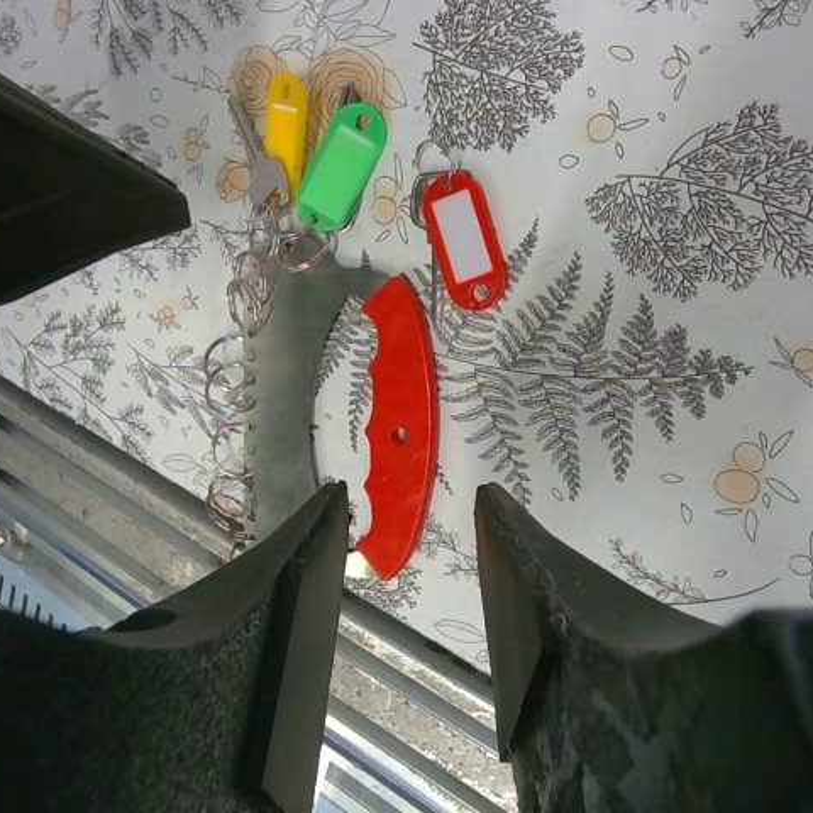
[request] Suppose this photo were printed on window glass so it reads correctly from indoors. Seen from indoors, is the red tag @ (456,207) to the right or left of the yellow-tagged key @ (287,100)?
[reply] right
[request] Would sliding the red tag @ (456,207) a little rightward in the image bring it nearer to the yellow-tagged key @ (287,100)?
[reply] no
